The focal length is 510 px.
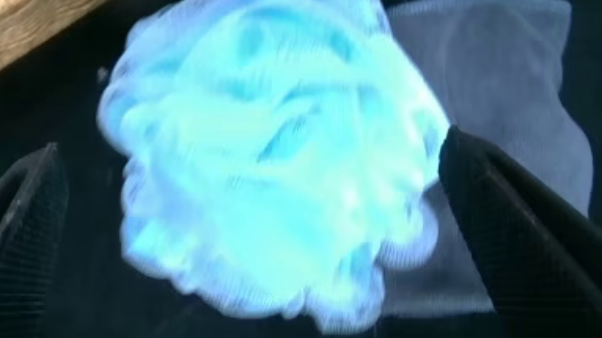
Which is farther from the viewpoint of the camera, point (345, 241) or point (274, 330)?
point (274, 330)

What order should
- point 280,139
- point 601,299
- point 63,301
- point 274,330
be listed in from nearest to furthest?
point 601,299 < point 280,139 < point 63,301 < point 274,330

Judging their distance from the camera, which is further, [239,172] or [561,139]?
[561,139]

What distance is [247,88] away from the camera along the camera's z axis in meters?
0.171

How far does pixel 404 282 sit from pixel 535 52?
132 mm

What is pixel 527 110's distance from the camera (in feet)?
0.883

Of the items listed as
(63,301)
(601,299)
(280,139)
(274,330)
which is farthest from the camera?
(274,330)

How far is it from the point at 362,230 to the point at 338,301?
0.039 m

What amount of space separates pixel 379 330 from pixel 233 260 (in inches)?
5.38

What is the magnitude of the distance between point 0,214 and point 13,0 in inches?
4.89

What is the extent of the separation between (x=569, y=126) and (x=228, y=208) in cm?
18.8

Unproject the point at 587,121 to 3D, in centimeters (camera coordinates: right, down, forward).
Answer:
(16.1, -2.7, 32.3)

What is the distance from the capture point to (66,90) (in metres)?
0.239

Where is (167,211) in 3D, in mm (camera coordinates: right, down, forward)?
(-50, 16, 183)

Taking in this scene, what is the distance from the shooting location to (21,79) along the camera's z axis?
23.3 centimetres

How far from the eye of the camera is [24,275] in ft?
0.286

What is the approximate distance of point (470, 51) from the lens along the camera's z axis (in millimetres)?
269

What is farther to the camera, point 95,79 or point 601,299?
point 95,79

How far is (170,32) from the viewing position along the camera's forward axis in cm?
18.3

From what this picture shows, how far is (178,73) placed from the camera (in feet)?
0.584

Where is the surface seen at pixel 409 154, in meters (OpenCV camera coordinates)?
(0.037, -0.005, 0.188)

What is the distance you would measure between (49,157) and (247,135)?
7.7 centimetres

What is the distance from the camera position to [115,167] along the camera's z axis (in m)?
0.247
